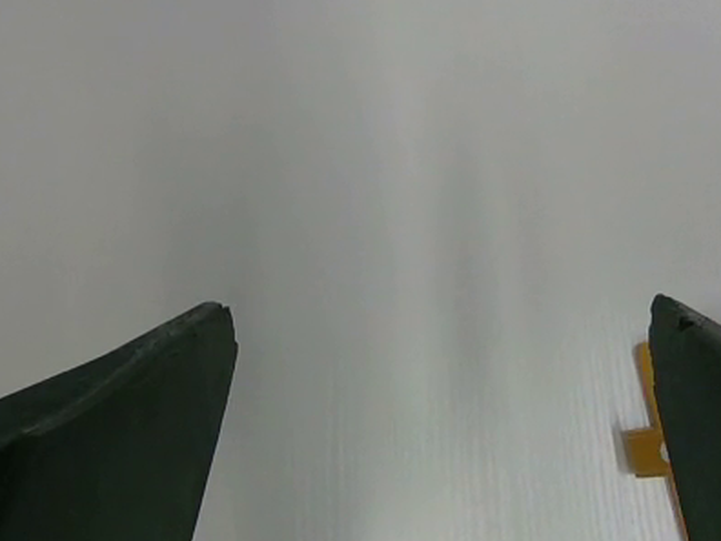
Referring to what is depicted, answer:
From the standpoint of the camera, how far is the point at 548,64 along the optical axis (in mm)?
374

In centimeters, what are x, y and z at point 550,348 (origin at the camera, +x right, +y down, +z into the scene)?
(9.5, 3.9, 35.0)

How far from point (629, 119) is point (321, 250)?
0.591 feet

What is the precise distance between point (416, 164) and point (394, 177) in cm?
1.3

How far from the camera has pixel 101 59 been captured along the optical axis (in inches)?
14.51

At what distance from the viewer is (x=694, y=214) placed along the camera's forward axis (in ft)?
1.190

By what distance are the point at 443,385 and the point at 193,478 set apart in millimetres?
226

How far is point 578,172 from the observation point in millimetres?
365

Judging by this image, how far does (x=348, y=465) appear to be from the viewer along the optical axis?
34.0cm

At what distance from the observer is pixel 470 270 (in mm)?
356

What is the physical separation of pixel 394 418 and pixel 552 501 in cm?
8.6

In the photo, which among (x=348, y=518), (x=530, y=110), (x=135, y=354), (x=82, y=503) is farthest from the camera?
(x=530, y=110)

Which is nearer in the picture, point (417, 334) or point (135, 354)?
point (135, 354)

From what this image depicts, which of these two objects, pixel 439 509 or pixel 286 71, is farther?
pixel 286 71

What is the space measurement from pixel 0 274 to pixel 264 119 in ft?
0.471

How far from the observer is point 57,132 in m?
0.362

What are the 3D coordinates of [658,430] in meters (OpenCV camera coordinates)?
(0.147, 0.079, 0.342)

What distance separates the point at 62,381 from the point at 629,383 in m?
0.303

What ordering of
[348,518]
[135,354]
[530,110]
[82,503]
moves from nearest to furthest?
1. [82,503]
2. [135,354]
3. [348,518]
4. [530,110]

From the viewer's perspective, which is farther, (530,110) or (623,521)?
(530,110)

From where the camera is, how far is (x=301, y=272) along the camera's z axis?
0.354 m

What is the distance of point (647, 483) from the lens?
1.120ft

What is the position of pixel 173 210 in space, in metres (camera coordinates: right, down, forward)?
(-0.090, -0.030, 0.357)
